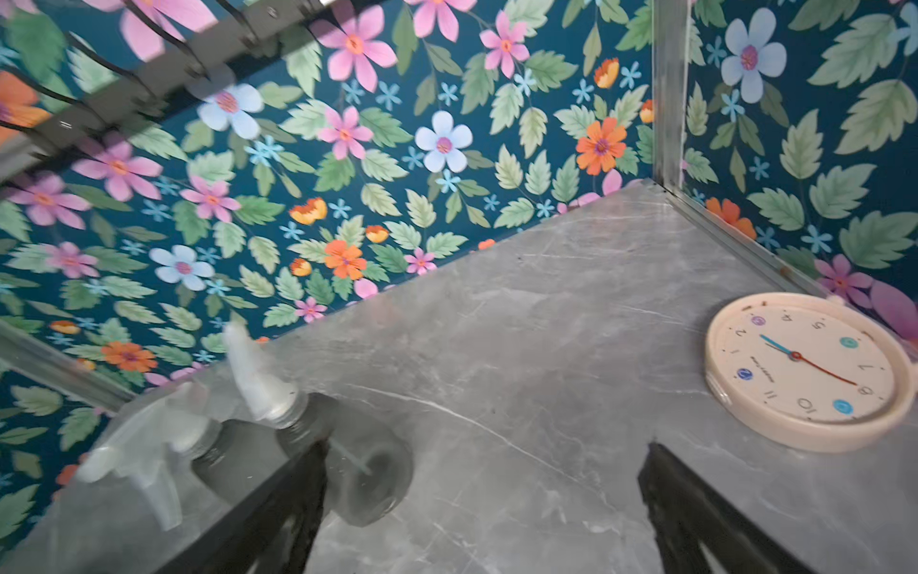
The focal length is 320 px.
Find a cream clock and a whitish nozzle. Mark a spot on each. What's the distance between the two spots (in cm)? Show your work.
Cream clock: at (811, 373), depth ≈ 25.0 cm
Whitish nozzle: at (269, 395), depth ≈ 24.7 cm
Gap in the image plane ≈ 41.9 cm
Depth gap = 25.0 - 24.7 = 0.3 cm
Straight-line distance = √(gap in the image plane² + depth gap²) = √(41.9² + 0.3²) = 41.9 cm
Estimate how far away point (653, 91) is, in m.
0.478
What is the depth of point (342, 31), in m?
0.400
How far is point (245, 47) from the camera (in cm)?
37.1
